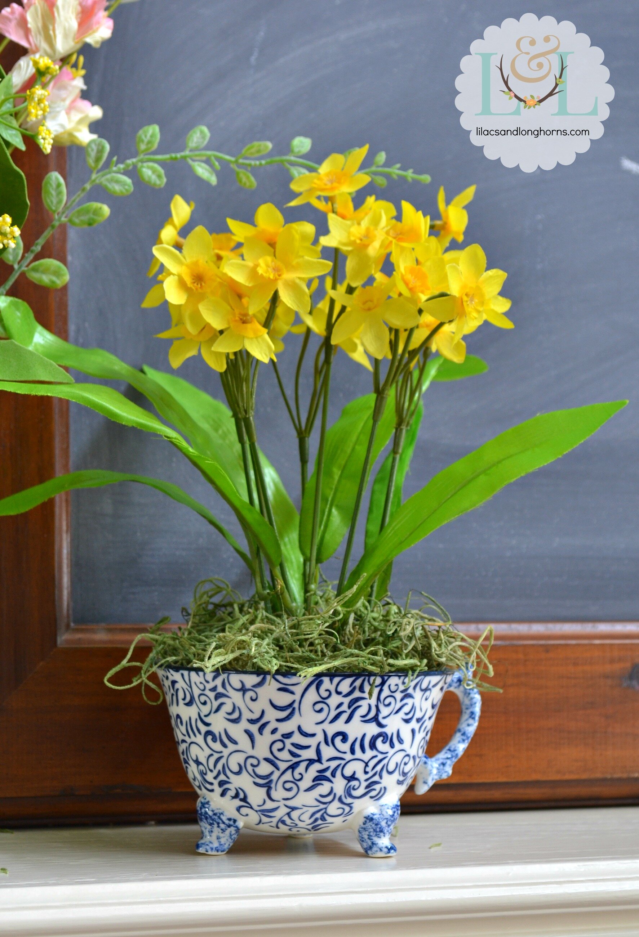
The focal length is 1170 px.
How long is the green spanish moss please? Approx. 13.3 centimetres
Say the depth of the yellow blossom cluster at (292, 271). Approx. 43.3 centimetres
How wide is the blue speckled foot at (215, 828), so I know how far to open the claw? Approx. 1.5 centimetres
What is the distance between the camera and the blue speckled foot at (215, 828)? Approx. 44.0 centimetres
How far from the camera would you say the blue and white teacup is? Approx. 41.8 centimetres
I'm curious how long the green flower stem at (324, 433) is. Approx. 13.8 centimetres
